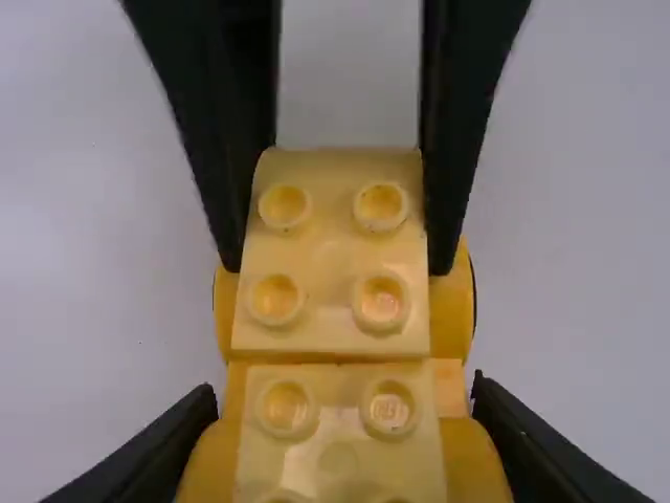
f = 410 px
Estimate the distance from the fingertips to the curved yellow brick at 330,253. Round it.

About 0.04 m.

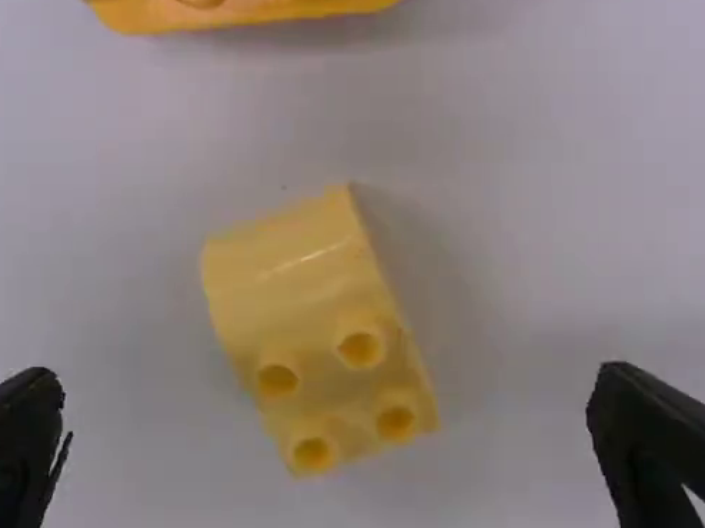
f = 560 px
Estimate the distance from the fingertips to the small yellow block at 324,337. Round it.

About 0.01 m.

